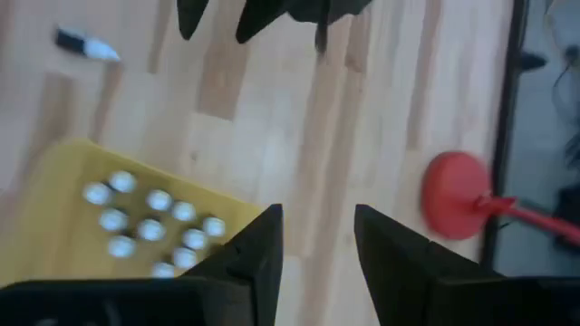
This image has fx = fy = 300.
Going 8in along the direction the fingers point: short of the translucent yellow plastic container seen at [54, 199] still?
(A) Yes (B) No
(B) No
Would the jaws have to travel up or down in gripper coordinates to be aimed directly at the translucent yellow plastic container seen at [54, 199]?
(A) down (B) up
(A) down
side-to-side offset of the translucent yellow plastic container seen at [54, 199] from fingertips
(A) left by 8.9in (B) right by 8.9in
(A) left by 8.9in
